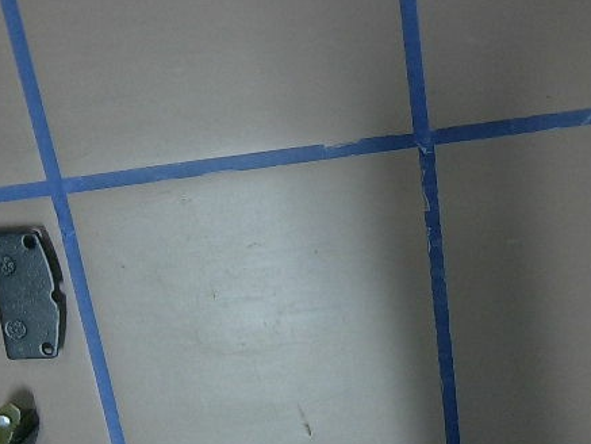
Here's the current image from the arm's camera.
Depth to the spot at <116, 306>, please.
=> About 435 mm
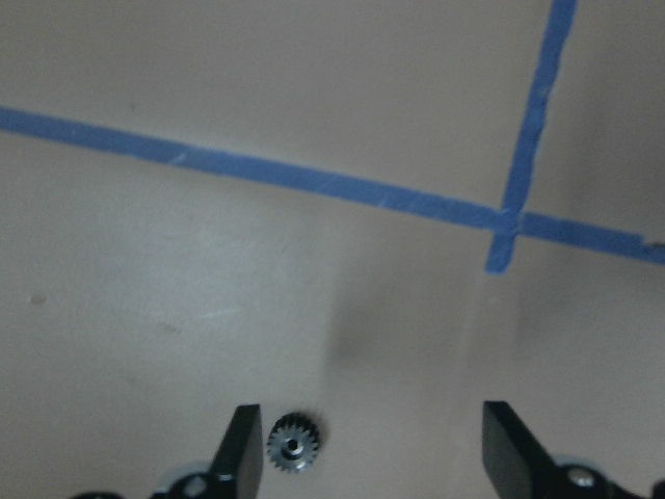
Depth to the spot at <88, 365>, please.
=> About 219 mm
